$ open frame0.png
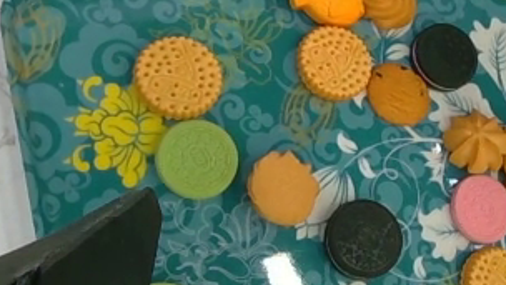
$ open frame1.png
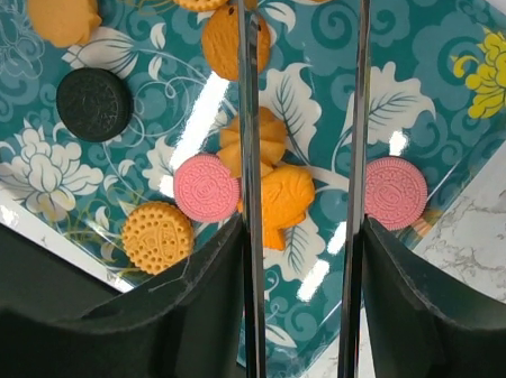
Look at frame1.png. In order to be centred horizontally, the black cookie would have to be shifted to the right.
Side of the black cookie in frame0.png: right.
